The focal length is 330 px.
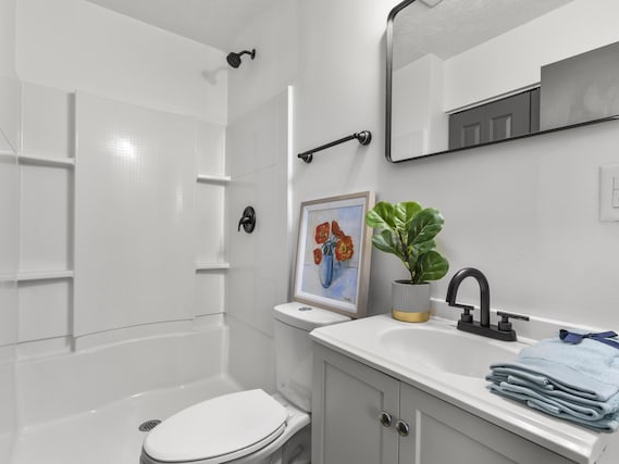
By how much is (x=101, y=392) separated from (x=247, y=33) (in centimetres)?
235

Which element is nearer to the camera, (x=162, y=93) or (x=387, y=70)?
(x=387, y=70)

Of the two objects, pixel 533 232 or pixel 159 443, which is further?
pixel 159 443

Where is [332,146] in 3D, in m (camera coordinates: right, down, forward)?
(0.10, -0.38, 1.44)

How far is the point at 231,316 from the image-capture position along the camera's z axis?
2.29m

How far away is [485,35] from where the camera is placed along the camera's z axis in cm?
93

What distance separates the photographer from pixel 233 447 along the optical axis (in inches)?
39.4

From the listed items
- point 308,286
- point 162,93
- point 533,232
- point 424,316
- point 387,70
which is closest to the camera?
point 533,232

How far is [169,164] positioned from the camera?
6.94ft

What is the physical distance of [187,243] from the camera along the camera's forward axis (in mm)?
2174

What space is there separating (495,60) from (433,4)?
0.33 metres

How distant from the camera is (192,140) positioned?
7.17 feet

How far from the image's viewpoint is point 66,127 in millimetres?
1875

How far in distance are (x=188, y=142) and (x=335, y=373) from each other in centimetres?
183

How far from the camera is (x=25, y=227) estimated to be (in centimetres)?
174

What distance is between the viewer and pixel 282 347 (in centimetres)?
135

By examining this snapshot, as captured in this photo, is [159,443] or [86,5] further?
[86,5]

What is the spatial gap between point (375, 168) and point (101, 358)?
1847 mm

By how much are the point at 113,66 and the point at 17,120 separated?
66 centimetres

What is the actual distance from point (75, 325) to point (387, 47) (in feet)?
6.77

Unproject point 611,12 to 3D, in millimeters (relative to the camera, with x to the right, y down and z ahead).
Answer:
(673, -489, 694)

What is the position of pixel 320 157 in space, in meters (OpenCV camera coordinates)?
(0.06, -0.36, 1.56)

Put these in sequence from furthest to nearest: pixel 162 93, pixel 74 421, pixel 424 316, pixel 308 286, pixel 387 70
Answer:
pixel 162 93, pixel 74 421, pixel 308 286, pixel 387 70, pixel 424 316
